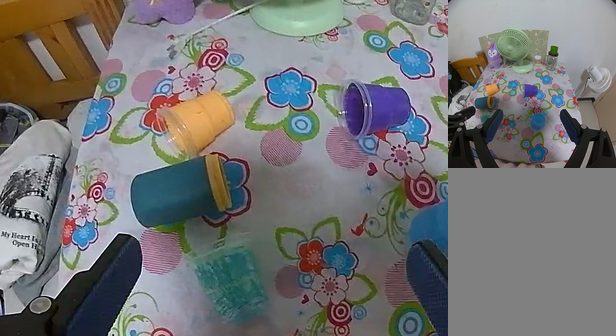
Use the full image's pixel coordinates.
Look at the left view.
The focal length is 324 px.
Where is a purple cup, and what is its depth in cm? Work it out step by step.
Location: (375, 108)
Opposite edges: (368, 83), (383, 131)
Apparent size = √((383 − 368)² + (131 − 83)²) = 50 px
True size ≈ 6.3 cm
Depth = focal length × true size / apparent size = 324 × 6.3 / 50 = 40.8 cm
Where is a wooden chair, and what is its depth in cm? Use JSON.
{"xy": [5, 64], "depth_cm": 63.1}
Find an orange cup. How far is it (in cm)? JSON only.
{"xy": [198, 120], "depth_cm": 37.6}
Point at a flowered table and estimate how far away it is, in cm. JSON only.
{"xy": [322, 104], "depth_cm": 45.6}
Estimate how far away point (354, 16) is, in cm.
56.2
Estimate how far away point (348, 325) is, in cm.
30.6
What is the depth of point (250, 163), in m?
0.410
